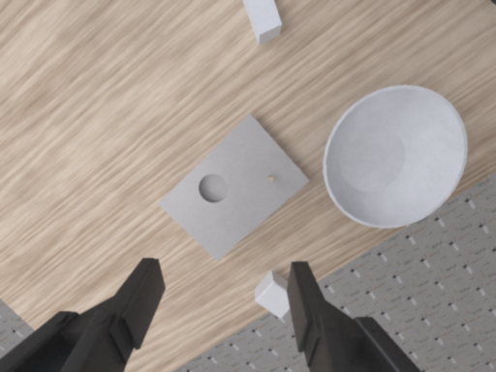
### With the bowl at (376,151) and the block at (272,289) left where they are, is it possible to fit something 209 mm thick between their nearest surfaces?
no

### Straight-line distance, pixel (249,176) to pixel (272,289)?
approximately 138 mm

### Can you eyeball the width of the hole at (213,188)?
approximately 33 mm

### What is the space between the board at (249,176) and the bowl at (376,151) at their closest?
approximately 17 mm

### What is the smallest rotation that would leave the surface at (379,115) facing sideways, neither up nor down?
approximately 49 deg

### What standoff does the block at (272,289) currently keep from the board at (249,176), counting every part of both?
approximately 62 mm

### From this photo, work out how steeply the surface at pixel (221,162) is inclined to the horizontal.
approximately 0 deg

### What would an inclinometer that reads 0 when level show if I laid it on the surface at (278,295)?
approximately 0 deg

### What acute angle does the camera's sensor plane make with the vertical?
approximately 80 deg

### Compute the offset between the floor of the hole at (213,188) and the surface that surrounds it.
approximately 11 mm

